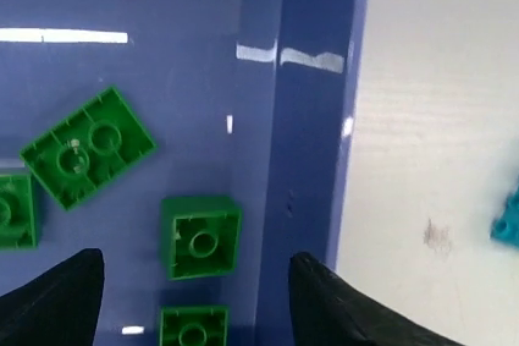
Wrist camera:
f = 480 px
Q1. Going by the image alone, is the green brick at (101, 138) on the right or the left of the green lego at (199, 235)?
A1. left

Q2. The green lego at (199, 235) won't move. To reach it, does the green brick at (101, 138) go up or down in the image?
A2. down

